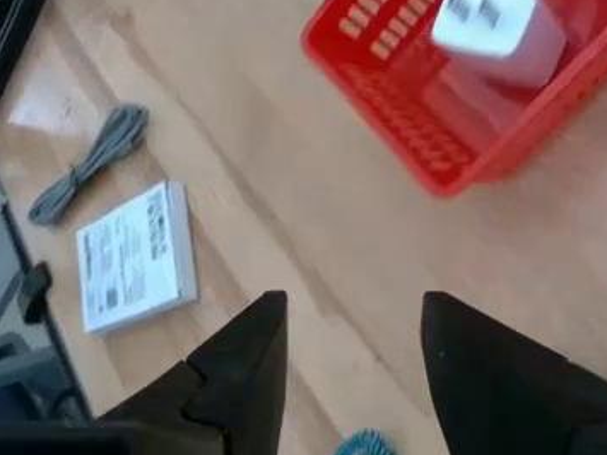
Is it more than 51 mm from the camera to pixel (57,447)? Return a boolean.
false
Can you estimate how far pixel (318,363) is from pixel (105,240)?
The 3D distance between pixel (105,240) and pixel (318,363) comes to 202 mm.
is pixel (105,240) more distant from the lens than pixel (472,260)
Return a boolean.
true
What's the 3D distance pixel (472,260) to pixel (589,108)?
A string stretched from pixel (472,260) to pixel (589,108) would measure 82 mm.
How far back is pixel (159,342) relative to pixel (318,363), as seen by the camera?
Pixel (159,342) sits deeper in the scene than pixel (318,363), by 86 mm.
